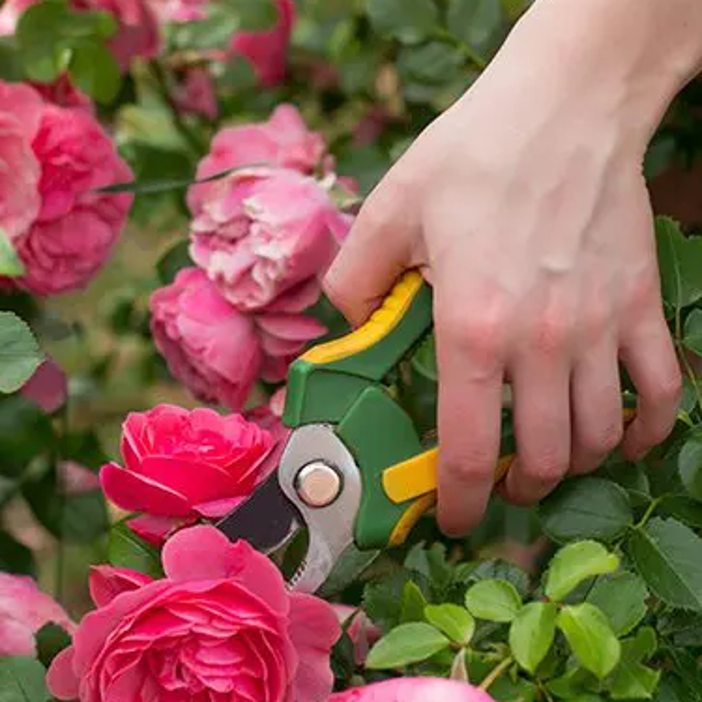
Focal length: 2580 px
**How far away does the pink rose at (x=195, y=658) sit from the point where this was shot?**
0.655 meters

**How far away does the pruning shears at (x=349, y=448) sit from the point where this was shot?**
0.682 meters

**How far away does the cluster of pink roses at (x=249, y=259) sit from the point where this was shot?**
0.777 meters

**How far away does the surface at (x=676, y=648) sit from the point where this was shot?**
0.688 meters

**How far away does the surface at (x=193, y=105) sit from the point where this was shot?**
0.972 meters

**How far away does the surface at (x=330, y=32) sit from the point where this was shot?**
1.016 meters

